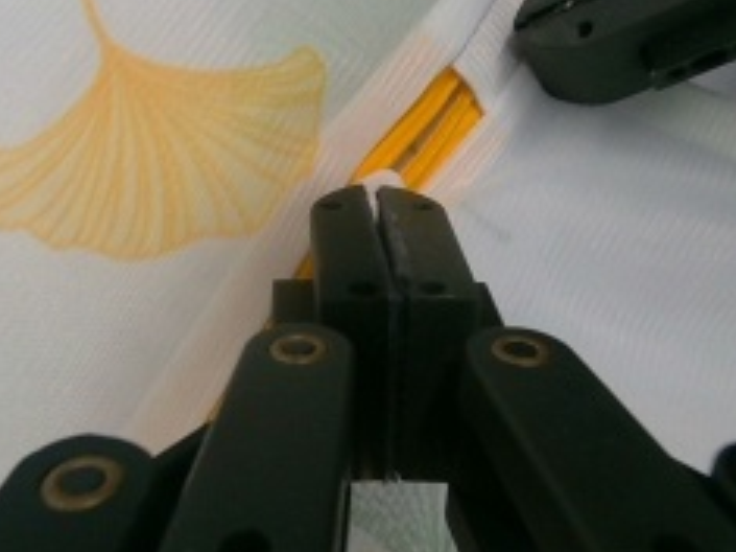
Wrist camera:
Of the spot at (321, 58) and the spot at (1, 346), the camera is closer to the spot at (1, 346).
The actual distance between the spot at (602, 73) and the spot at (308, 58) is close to 51 millimeters.
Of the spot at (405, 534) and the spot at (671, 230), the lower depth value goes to the spot at (405, 534).
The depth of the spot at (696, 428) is 127 millimeters.
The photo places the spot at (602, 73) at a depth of 120 millimeters.
